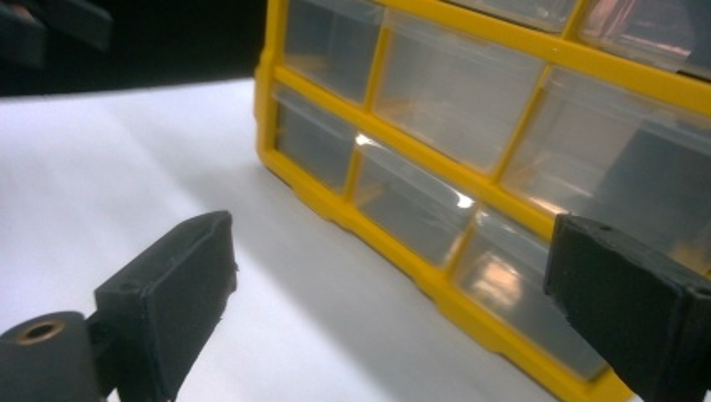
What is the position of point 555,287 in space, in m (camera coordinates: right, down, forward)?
(0.050, 0.022, 0.091)

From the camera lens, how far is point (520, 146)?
0.232 metres

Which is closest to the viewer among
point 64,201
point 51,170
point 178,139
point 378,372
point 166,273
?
point 166,273

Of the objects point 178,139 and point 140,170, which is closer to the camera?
point 140,170

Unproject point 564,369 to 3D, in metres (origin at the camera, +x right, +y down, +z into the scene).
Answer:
(0.144, 0.116, 0.248)

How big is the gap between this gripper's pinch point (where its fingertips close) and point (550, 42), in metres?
0.160

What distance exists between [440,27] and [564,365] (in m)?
0.244

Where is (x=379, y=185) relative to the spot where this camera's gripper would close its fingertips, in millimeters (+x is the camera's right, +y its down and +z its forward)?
(14, -21, 217)

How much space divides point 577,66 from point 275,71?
265mm

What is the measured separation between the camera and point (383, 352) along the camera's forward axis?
264 millimetres

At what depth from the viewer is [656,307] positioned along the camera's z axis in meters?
0.064

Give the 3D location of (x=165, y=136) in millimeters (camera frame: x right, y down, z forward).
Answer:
(-228, -78, 437)

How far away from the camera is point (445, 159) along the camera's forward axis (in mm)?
266

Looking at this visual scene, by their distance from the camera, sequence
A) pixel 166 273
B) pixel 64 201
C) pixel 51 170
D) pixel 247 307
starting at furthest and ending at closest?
pixel 51 170
pixel 64 201
pixel 247 307
pixel 166 273

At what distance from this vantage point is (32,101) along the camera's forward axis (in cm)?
43.9

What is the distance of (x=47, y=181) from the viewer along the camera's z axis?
0.336 meters

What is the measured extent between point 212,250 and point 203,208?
0.960 ft

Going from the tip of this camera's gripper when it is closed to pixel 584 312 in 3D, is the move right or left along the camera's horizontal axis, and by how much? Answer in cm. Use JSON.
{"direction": "right", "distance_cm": 4.3}

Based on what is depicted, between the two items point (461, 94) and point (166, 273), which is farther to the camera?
point (461, 94)

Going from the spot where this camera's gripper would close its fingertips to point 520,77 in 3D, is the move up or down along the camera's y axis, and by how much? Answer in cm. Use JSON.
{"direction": "up", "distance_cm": 7.8}

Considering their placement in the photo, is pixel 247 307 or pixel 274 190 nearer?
pixel 247 307

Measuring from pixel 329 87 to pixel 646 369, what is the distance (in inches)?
12.05

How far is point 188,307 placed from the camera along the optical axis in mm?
71

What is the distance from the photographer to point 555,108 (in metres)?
0.211

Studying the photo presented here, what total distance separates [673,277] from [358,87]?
27.5 centimetres

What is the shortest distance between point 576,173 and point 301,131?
25.6 centimetres

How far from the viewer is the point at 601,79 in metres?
0.185
